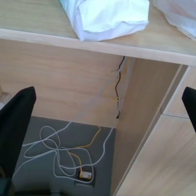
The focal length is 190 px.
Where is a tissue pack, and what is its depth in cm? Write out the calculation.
Pixel: (108, 12)
Edge pixels: (68, 16), (148, 16)
Size in pixels = 148 − 68 = 80 px
True size ≈ 12.4 cm
Depth = focal length × true size / size in pixels = 190 × 12.4 / 80 = 29.4 cm
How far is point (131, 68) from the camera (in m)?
0.83
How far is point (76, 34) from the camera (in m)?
0.31
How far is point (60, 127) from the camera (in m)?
1.20
